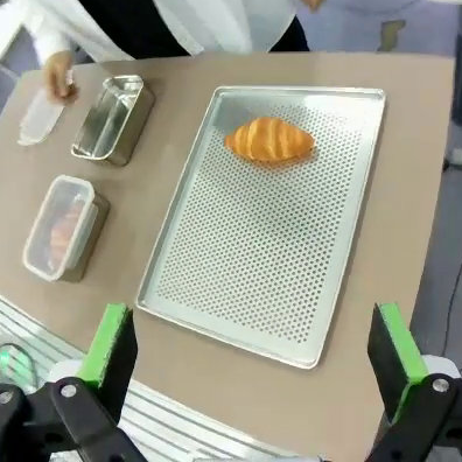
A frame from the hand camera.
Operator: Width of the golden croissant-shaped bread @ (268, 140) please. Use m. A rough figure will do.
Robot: I'd put it at 0.06 meters.
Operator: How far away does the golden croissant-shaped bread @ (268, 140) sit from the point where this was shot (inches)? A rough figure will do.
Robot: It's about 24 inches away.
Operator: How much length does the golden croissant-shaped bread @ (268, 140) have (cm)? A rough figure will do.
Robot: 14 centimeters end to end.
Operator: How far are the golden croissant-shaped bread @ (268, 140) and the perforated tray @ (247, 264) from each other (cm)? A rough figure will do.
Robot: Roughly 18 centimeters in a straight line.
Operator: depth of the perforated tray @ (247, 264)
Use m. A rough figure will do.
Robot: The camera is 0.60 meters from the perforated tray @ (247, 264).
